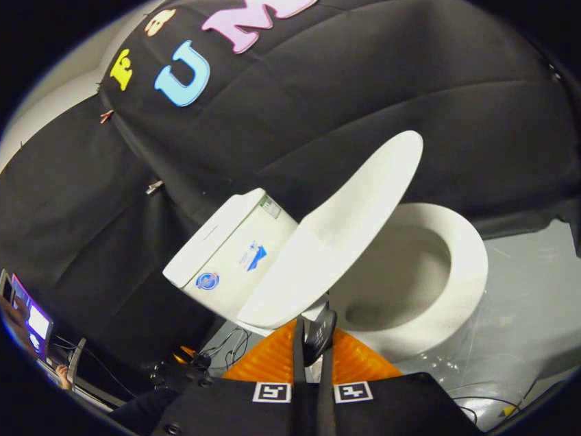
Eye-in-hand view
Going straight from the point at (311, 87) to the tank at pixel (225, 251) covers twenty-two inches.
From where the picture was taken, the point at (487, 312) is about twelve inches away.
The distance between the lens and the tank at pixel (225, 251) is nineteen inches.
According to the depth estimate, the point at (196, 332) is forty-seven inches from the camera.
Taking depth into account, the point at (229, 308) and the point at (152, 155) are forty-eight inches apart.
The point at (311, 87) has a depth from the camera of twenty-two inches.
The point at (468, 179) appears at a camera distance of nineteen inches.
